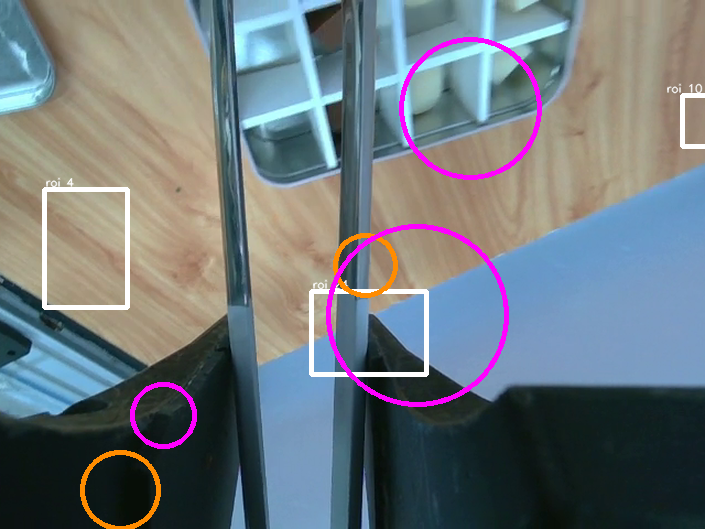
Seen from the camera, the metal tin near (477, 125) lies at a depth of 27.8 cm.
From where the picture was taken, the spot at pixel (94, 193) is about 30.4 cm away.
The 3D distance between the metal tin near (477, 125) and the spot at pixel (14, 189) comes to 29.0 cm.
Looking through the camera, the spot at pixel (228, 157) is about 9.7 cm away.
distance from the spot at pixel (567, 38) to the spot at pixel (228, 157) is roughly 22.6 cm
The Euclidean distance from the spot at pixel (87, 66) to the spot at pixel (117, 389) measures 23.5 cm.
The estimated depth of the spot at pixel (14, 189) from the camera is 28.7 cm.
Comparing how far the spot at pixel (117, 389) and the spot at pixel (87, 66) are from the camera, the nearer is the spot at pixel (117, 389).
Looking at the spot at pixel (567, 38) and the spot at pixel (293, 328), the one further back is the spot at pixel (293, 328).
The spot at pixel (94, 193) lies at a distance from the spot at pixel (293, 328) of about 22.5 cm.
